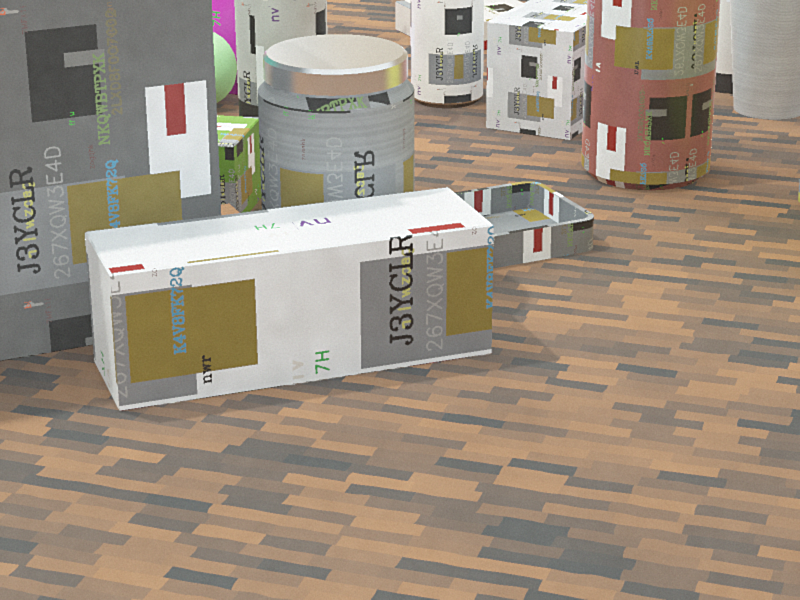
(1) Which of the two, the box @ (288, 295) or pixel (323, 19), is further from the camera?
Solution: pixel (323, 19)
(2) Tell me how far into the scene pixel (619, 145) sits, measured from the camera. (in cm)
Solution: 115 cm
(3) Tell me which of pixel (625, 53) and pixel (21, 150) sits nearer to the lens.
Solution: pixel (21, 150)
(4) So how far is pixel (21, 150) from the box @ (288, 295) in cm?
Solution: 15 cm
